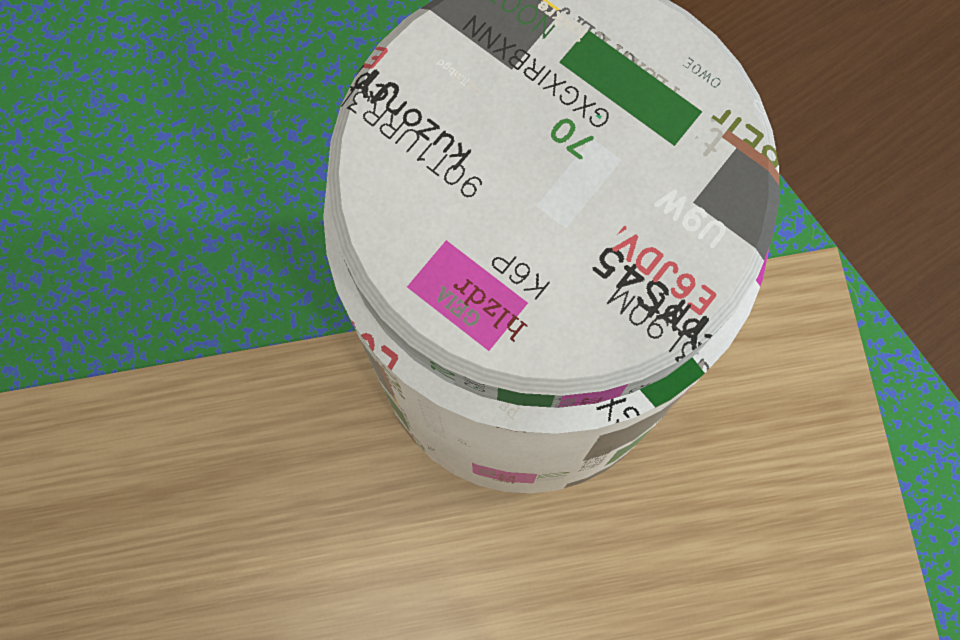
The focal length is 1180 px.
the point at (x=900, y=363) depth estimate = 30.1 centimetres.
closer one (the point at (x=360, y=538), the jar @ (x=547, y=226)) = The jar @ (x=547, y=226).
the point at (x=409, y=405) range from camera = 21.4 centimetres.
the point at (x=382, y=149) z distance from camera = 17.6 centimetres.
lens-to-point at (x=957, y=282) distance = 118.2 centimetres.
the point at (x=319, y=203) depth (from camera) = 31.2 centimetres.
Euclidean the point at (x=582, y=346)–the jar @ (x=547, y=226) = 1.9 centimetres.
